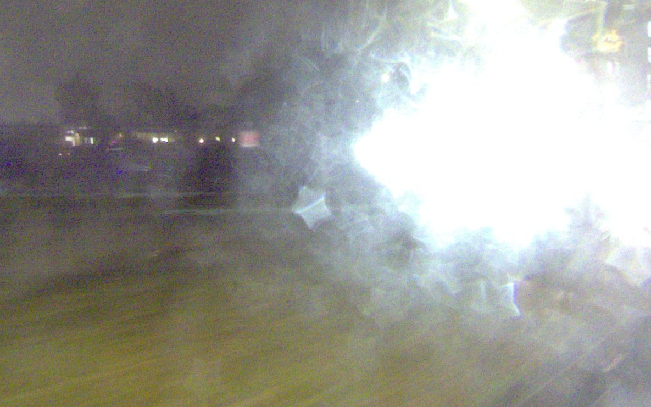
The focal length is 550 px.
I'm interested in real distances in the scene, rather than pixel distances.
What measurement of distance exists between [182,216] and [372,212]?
13.9 ft

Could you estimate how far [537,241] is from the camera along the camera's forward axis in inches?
364

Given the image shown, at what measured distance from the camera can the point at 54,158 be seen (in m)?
13.7

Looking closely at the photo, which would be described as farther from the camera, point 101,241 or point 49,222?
point 49,222

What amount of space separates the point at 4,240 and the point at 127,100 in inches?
2908

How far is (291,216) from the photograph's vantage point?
36.5 ft

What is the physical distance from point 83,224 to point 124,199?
4.83 metres

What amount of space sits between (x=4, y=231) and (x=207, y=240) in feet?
10.4

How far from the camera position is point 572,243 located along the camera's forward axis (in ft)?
30.9

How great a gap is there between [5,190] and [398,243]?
11.1 m

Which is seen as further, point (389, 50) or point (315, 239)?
point (389, 50)

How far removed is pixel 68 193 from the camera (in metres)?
14.1

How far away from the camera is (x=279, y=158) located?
57.2 feet

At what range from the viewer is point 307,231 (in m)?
9.16

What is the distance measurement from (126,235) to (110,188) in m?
7.49

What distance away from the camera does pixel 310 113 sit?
21783 mm

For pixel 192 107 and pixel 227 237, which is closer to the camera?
pixel 227 237

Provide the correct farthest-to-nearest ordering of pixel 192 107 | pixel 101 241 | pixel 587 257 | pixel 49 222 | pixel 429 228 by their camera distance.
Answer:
pixel 192 107
pixel 429 228
pixel 49 222
pixel 587 257
pixel 101 241

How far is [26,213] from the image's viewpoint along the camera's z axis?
898cm

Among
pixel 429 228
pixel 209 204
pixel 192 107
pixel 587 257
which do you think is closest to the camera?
pixel 587 257

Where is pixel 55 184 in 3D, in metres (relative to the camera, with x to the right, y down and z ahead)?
(-7.54, -0.48, 14.46)

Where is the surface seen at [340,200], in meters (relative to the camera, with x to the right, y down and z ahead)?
(0.36, -0.08, 14.15)

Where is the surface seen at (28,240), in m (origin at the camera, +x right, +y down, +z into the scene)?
(-4.13, 0.52, 7.19)
